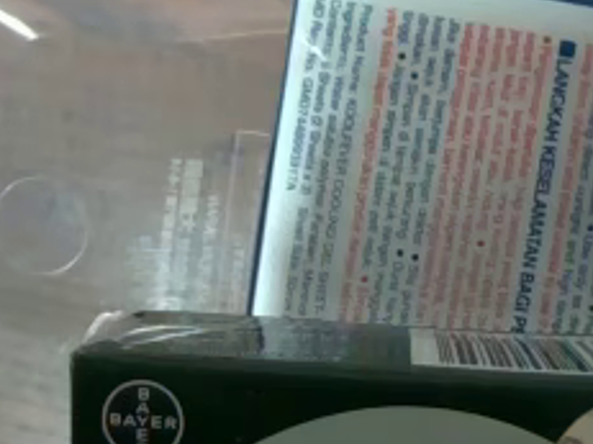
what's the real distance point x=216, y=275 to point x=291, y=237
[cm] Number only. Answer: 3.8
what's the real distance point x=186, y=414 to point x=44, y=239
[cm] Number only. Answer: 11.0
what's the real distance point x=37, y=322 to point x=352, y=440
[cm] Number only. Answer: 11.9
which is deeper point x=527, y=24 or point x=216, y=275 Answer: point x=216, y=275
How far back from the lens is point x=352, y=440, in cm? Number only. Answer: 7.4
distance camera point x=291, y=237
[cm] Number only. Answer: 13.6
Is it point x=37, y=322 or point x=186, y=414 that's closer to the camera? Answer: point x=186, y=414
